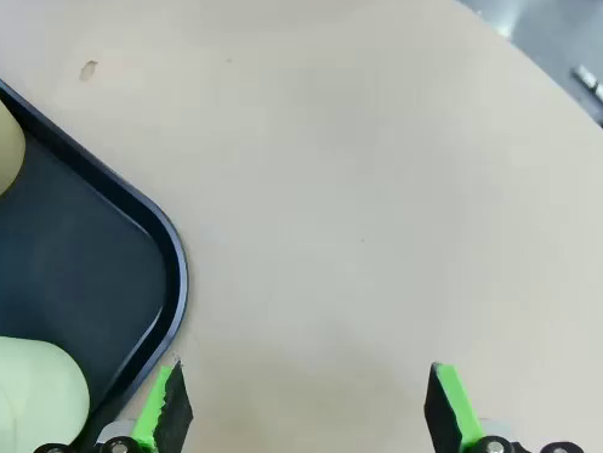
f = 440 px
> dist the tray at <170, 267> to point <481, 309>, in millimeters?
The distance is about 194 millimeters.
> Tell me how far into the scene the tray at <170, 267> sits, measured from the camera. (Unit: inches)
Looks like 9.4 inches.
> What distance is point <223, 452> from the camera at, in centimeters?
22.6 centimeters.
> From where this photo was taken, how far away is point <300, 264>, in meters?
Depth: 0.256 meters.
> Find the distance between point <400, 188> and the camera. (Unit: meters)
Approximately 0.275 meters.
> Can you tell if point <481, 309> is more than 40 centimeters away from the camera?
no
